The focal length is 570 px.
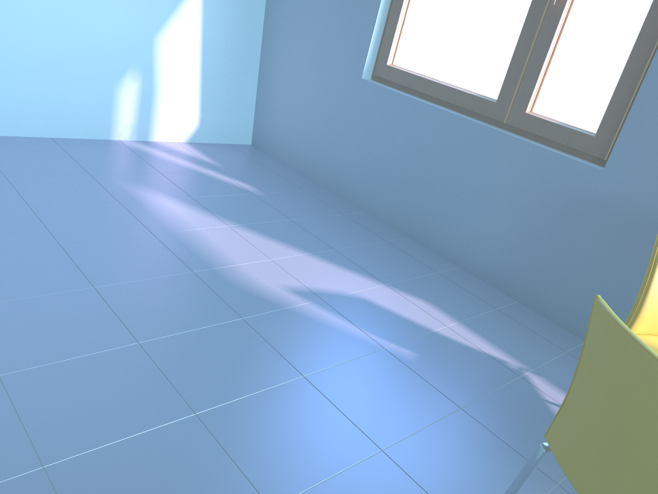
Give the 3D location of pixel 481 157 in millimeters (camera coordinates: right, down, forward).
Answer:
(746, -435, 2785)

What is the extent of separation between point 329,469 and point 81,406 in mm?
665

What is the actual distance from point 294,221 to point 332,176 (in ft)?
2.23

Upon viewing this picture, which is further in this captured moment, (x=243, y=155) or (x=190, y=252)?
(x=243, y=155)

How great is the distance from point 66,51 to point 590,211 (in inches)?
110

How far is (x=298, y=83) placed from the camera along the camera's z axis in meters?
3.69

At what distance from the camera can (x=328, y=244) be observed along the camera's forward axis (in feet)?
9.23

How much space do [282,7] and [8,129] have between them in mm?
1823

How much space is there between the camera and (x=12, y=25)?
9.53 ft

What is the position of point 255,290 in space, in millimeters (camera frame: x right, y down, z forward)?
(-289, 170, 2235)

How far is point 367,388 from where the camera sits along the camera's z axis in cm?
184

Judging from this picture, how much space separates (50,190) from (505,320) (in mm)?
2144

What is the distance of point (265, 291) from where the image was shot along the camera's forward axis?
2.25 m

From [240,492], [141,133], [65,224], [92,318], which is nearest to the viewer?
[240,492]

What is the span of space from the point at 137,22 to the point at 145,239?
1.60m

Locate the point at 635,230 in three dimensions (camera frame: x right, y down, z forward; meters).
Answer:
(1.24, -0.07, 2.31)

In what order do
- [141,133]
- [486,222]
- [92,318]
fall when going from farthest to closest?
[141,133] → [486,222] → [92,318]

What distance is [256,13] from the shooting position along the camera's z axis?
382 centimetres

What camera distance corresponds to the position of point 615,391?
41.0 inches

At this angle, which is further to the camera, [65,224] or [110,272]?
[65,224]

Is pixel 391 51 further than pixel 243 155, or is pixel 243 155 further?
pixel 243 155

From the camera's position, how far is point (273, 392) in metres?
1.71

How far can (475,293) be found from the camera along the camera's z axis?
8.86 ft
